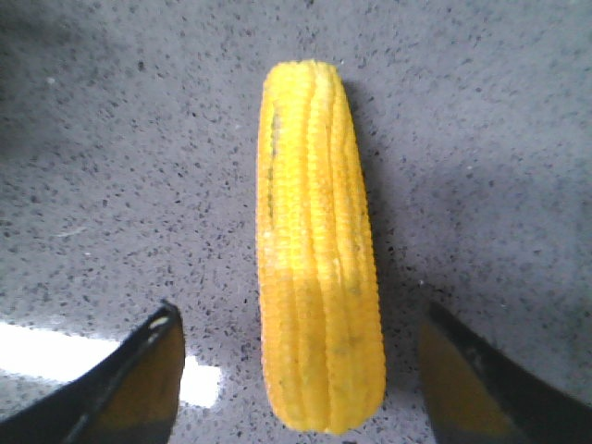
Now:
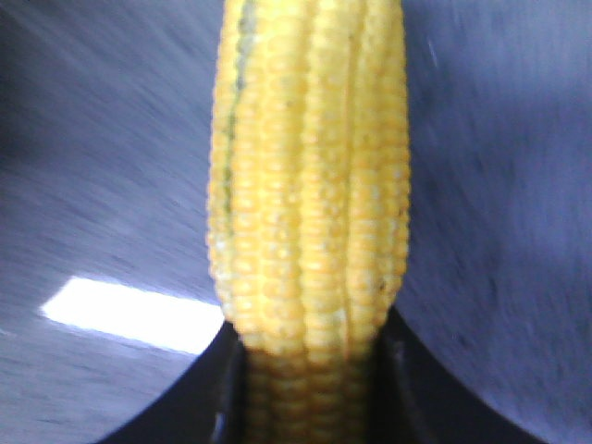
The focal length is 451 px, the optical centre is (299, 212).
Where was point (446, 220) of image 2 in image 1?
hidden
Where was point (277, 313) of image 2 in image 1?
moved
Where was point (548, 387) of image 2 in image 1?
hidden
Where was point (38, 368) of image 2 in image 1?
out of view
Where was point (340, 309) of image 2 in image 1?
moved
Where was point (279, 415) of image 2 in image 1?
moved
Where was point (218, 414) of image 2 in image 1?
on the gripper
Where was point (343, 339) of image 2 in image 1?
moved
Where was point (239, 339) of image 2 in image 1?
on the gripper
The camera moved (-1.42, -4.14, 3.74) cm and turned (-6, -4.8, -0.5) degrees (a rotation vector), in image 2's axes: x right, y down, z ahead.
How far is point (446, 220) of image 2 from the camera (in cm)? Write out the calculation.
In image 1: hidden, so can't triangulate
Estimated depth ≈ 19.7 cm
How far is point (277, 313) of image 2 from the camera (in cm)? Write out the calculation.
In image 1: it moved, so can't triangulate
Estimated depth ≈ 8.7 cm
